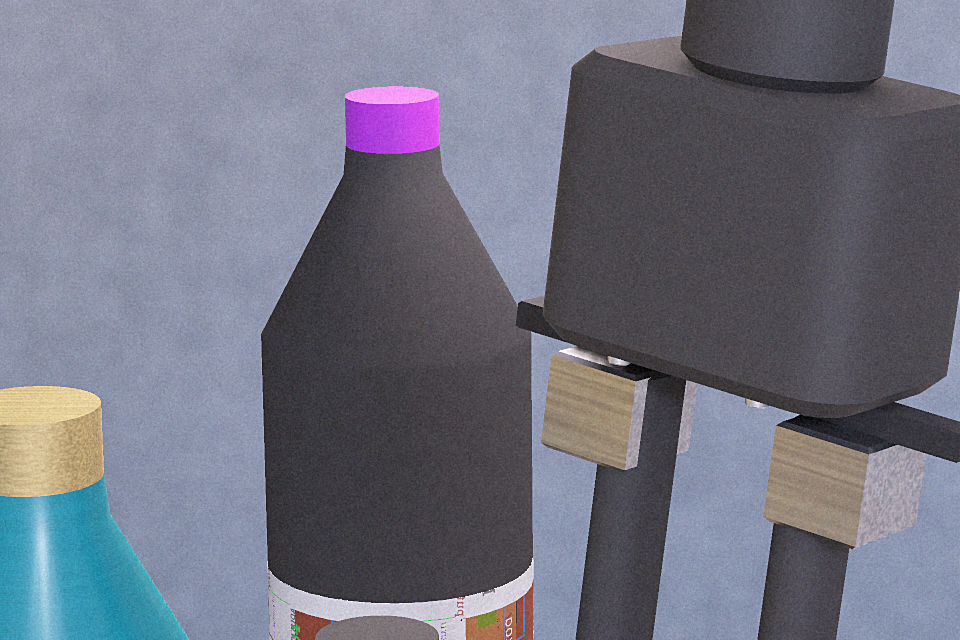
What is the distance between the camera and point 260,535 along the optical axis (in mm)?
3752

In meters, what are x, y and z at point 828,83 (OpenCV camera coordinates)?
(0.068, -0.046, 0.638)

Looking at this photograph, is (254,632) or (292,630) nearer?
(292,630)

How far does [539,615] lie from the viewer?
3727mm

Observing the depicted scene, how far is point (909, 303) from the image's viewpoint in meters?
0.642

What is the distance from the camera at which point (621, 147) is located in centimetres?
65.1

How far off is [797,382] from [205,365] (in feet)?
10.164

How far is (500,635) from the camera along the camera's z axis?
1054 mm

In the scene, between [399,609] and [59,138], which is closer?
[399,609]

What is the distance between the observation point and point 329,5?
3.581 meters

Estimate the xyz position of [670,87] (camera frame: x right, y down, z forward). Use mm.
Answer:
(38, -46, 644)

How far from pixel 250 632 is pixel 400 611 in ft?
9.095

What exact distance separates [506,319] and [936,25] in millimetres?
2516

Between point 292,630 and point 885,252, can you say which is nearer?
point 885,252

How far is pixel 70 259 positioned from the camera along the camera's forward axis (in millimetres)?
3700

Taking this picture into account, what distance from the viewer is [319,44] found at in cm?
359.4

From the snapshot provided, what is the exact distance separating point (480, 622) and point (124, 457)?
2737mm

